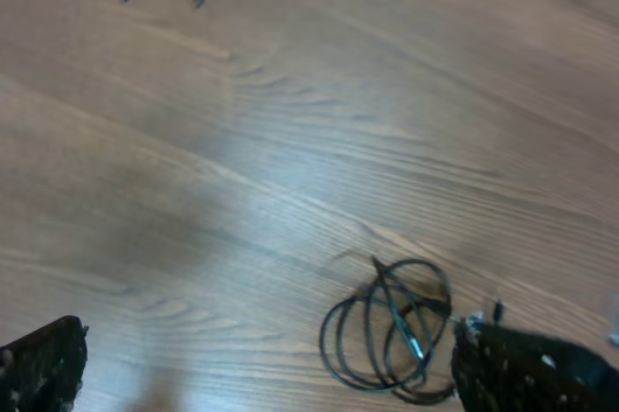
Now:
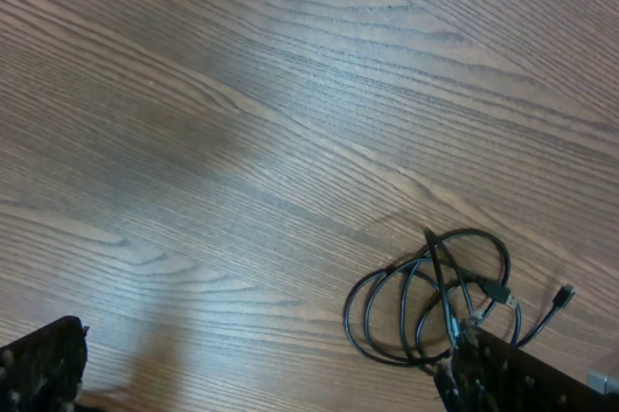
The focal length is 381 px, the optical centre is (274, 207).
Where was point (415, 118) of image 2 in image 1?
[351, 175]
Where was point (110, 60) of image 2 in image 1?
[125, 147]
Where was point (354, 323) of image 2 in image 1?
[330, 354]
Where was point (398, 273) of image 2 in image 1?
[361, 302]
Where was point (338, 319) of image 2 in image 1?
[315, 350]
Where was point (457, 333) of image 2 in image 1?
[419, 353]
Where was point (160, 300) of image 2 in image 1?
[159, 343]
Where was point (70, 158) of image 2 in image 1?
[90, 221]
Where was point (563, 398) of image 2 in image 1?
on the gripper
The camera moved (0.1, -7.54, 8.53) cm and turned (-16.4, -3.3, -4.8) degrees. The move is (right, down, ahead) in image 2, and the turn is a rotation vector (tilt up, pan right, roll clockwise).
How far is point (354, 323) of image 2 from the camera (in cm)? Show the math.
Same point in image 1: (330, 354)
Lens distortion: small
With the camera's turn undone = (330, 354) rotated by (16.4, 3.3, 4.8) degrees = (341, 244)
Parallax in y = 244 - 323 = -79 px
Pixels from centre = 244 - 207 = 37 px
Depth = (focal length * move down - pixels from centre * move ahead) / parallax = (381 * (-7.54) - 37 * 8.53) / (-79) = (-2872.74 - 315.61) / (-79) = -3188.35 / (-79) = 40.4 cm
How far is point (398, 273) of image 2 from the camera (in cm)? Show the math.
Same point in image 1: (361, 302)
Lens distortion: small
With the camera's turn undone = (361, 302) rotated by (16.4, 3.3, 4.8) degrees = (378, 199)
Parallax in y = 199 - 273 = -74 px
Pixels from centre = 199 - 207 = -8 px
Depth = (focal length * move down - pixels from centre * move ahead) / parallax = (381 * (-7.54) - (-8) * 8.53) / (-74) = (-2872.74 - (-68.24)) / (-74) = -2804.5 / (-74) = 37.9 cm
